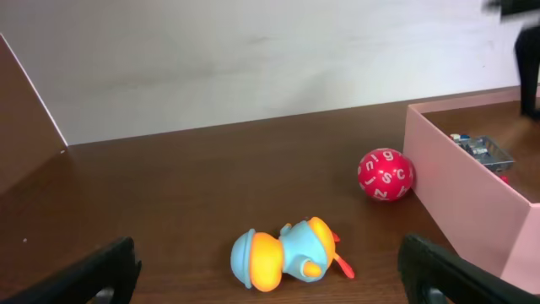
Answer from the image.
> In the camera view, is neither 'the gripper is right of the red numbered ball' nor 'the red numbered ball is left of the gripper' false?
no
> Which way should a wrist camera swing, right or left, to re-center its view from the duck toy to the red numbered ball?
right
> If you convert top-origin pixel y to y-up coordinates using y' = height - y, which has the larger y', the red numbered ball or the duck toy?
the red numbered ball
